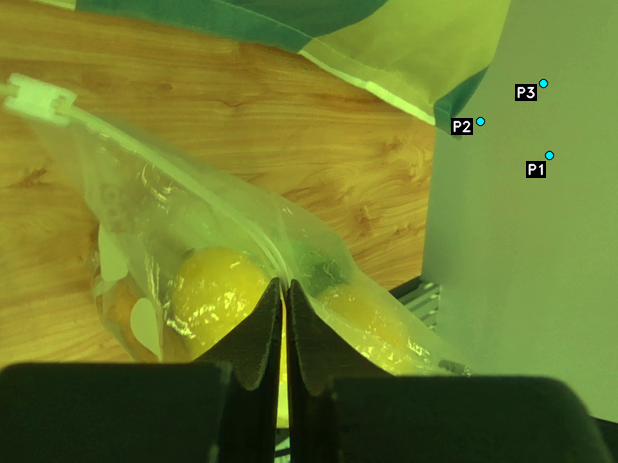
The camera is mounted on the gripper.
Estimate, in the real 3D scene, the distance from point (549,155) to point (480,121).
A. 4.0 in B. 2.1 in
A. 4.0 in
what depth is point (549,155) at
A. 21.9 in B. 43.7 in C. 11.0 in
A. 21.9 in
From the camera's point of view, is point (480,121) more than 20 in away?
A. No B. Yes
B. Yes
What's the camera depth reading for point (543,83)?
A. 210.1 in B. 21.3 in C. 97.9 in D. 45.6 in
B. 21.3 in
